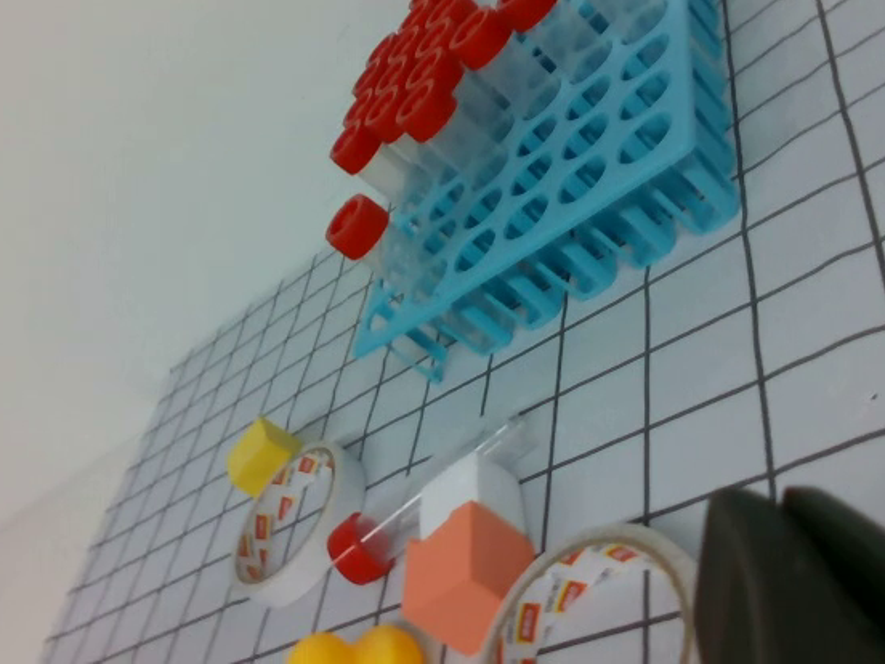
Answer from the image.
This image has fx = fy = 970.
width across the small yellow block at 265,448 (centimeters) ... 4.2
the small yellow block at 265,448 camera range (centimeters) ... 56.9
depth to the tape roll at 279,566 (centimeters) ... 53.0
